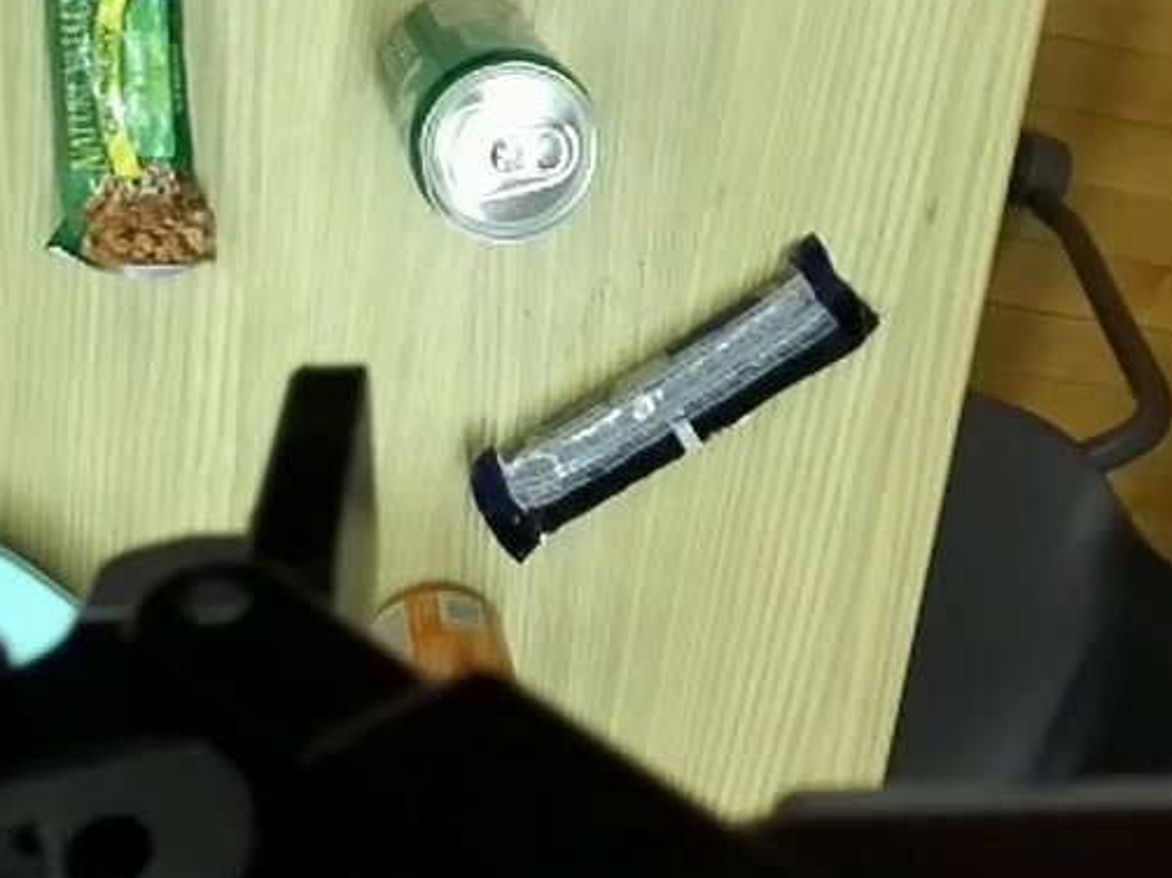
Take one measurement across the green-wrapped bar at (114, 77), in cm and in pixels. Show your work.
Actual span ≈ 4.3 cm
Edges: (50, 82), (185, 72)
Apparent span = √((185 − 50)² + (82 − 72)²) = 135 px
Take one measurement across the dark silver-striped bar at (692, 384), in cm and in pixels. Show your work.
Actual span ≈ 15.9 cm
Edges: (487, 522), (846, 283)
Apparent span = √((846 − 487)² + (522 − 283)²) = 431 px
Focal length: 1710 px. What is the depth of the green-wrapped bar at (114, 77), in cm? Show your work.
Distance from the camera = focal length × actual span / apparent span = 1710 × 4.3 / 135 = 54.5 cm
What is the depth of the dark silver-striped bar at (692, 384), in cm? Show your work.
Distance from the camera = focal length × actual span / apparent span = 1710 × 15.9 / 431 = 63.1 cm
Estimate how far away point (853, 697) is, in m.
0.703
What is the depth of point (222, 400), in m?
0.616
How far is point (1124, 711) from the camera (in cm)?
100.0
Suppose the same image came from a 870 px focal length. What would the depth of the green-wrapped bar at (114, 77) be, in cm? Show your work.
Distance from the camera = focal length × actual span / apparent span = 870 × 4.3 / 135 = 27.7 cm
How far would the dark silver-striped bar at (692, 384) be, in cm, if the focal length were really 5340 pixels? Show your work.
Distance from the camera = focal length × actual span / apparent span = 5340 × 15.9 / 431 = 197.0 cm
